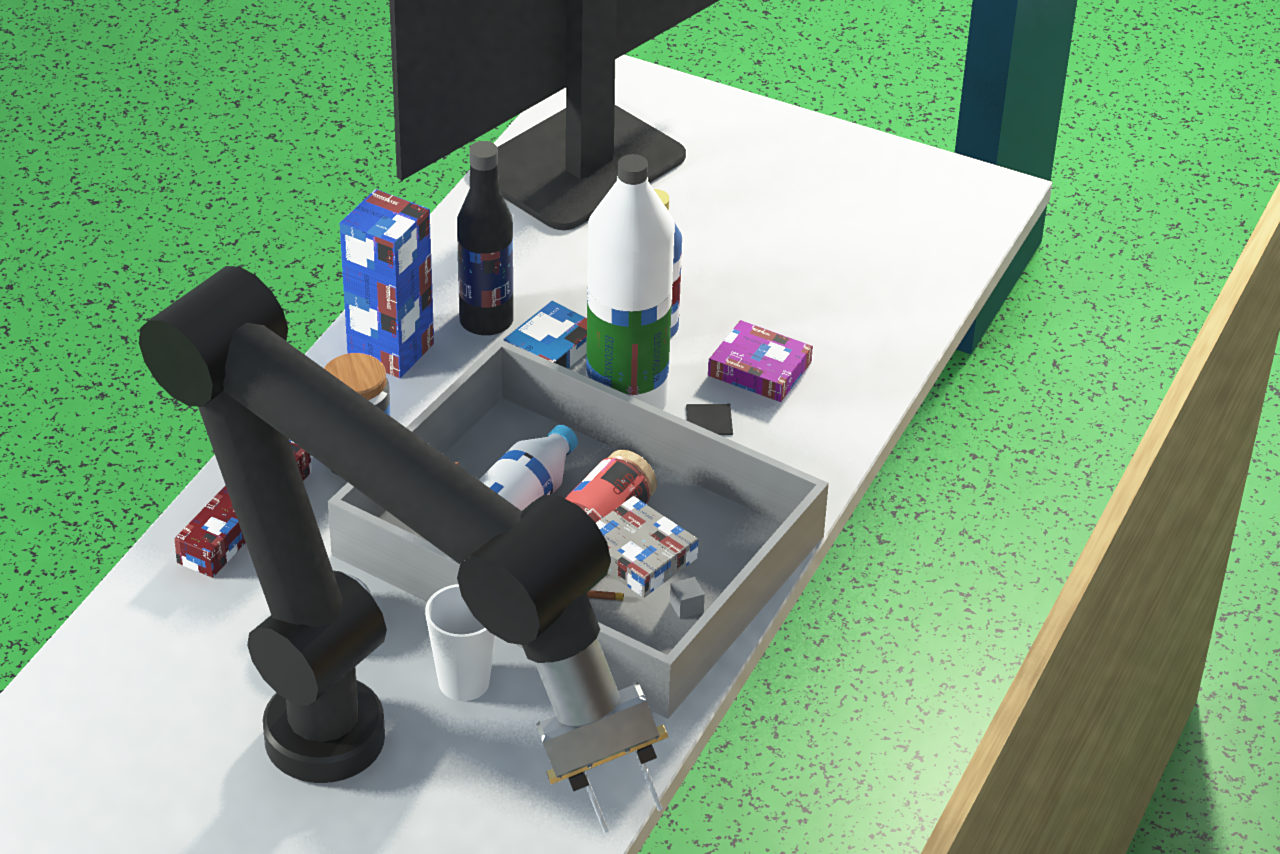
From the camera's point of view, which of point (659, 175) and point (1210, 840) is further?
point (1210, 840)

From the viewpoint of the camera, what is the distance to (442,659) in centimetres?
270.8

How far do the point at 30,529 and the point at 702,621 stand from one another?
1.562 metres

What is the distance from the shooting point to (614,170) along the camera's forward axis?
11.033ft

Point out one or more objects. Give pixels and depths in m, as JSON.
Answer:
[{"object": "bottle", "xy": [630, 287], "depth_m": 2.923}]

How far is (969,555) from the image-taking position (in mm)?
4001

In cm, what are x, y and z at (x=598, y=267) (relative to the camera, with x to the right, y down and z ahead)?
(-4.2, -16.3, 292.4)

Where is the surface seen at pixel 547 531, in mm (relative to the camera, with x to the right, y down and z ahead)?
(-75, 84, 2314)

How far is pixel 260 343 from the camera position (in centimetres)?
240.9

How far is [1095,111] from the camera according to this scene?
15.741 ft

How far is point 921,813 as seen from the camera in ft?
11.973

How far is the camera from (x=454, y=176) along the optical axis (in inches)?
182.06

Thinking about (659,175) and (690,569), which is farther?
(659,175)

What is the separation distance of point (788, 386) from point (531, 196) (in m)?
0.434

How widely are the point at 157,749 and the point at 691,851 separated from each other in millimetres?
1066

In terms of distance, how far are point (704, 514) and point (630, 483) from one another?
0.097 metres

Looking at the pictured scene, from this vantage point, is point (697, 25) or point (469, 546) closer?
point (469, 546)

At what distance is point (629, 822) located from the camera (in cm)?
263.8
